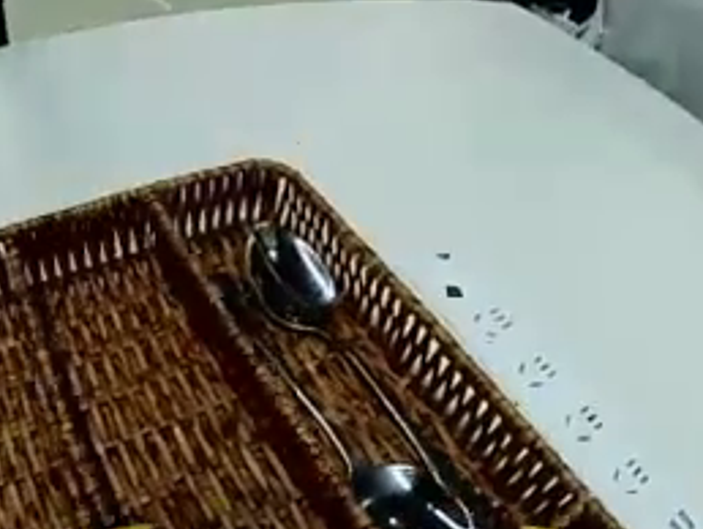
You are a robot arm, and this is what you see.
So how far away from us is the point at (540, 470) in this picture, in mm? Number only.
221

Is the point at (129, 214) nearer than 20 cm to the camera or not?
nope

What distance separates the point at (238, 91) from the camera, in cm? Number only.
49.7

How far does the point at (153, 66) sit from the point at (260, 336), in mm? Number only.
351

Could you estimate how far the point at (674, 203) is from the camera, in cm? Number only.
49.8

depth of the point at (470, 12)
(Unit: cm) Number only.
81.5

